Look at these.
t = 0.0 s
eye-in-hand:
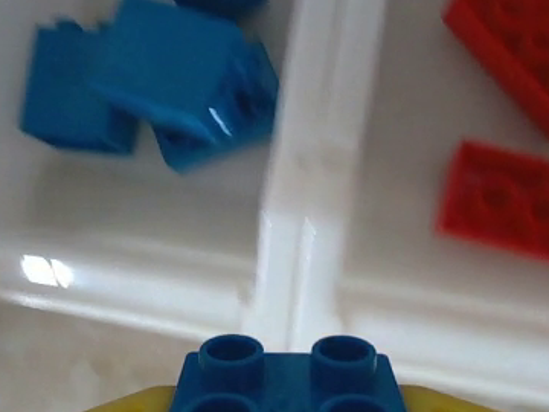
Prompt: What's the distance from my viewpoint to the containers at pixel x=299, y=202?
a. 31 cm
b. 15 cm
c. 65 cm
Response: b

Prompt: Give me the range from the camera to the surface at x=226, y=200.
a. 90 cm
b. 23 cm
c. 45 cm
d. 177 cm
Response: b

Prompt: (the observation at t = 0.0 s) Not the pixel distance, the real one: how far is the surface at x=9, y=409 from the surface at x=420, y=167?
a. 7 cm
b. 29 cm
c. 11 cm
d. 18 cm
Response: d

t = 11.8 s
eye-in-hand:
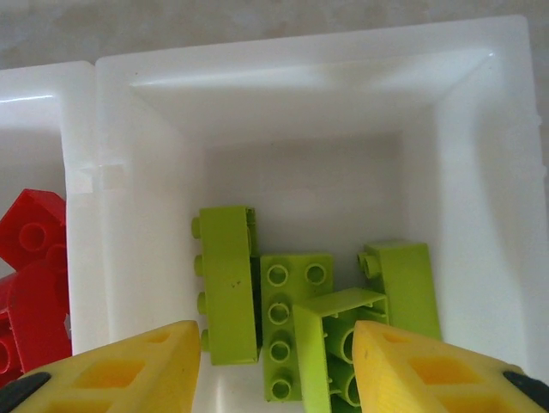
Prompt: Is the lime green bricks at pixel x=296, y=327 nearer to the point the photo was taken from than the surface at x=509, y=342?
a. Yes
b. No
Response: b

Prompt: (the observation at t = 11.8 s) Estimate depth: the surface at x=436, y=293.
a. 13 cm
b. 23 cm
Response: a

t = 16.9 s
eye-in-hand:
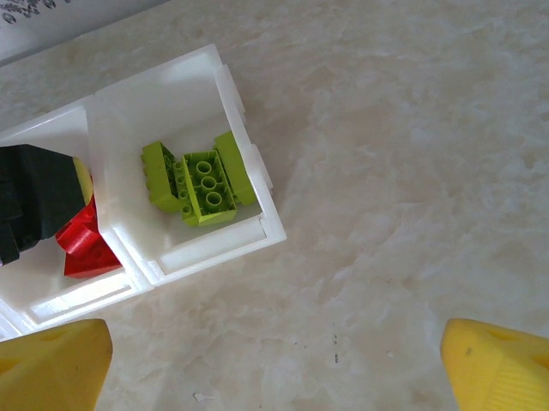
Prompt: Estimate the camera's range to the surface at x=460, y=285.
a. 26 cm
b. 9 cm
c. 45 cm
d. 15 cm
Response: a

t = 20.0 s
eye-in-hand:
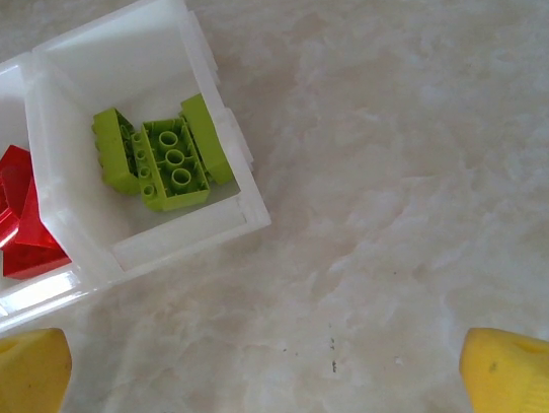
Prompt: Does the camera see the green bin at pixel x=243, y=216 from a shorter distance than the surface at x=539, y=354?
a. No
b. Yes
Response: a

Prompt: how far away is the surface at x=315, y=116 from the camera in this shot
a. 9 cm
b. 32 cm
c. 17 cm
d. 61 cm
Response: b

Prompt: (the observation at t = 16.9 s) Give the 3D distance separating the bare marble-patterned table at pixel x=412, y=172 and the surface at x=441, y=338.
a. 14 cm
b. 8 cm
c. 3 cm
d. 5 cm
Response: a

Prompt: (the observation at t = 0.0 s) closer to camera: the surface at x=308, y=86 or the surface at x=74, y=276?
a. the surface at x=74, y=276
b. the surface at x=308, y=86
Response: b

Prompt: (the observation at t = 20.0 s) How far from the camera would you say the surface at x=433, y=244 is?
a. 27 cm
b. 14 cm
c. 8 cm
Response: a

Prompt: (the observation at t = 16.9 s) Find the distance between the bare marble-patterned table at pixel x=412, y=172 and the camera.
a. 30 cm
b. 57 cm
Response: a

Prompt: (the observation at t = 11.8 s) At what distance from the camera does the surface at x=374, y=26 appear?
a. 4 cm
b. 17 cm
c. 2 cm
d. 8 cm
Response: b

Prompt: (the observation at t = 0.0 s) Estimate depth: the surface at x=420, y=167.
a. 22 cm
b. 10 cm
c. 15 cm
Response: a

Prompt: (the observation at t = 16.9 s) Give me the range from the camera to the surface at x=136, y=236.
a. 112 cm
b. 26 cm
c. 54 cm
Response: b

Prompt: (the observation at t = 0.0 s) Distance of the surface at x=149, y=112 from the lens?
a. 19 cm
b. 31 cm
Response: a

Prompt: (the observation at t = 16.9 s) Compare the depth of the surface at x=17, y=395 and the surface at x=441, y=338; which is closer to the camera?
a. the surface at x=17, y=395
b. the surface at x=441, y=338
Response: a

